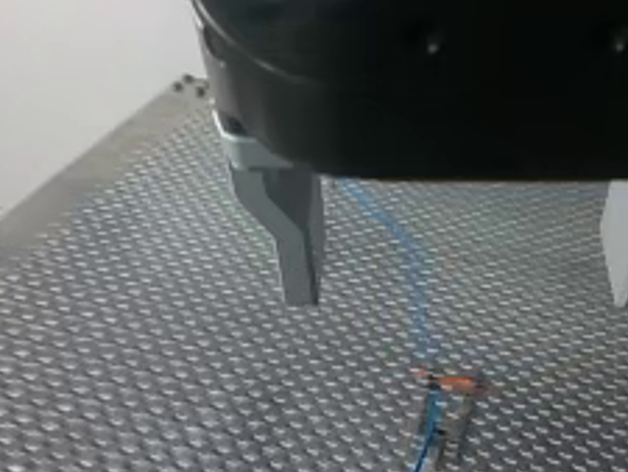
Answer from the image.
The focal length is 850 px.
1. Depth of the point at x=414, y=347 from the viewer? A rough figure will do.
71cm
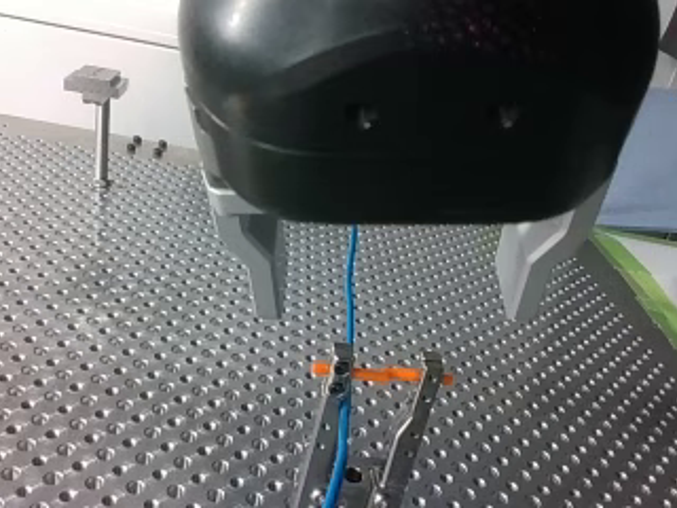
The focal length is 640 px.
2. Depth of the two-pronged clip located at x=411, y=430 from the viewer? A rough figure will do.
18cm
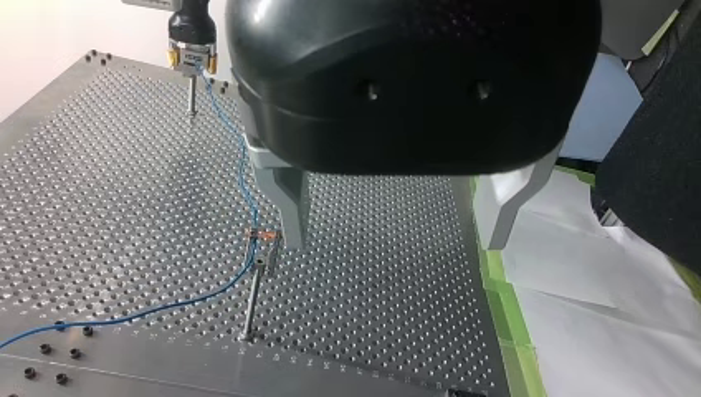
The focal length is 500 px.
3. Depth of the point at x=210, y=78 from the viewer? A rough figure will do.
107cm
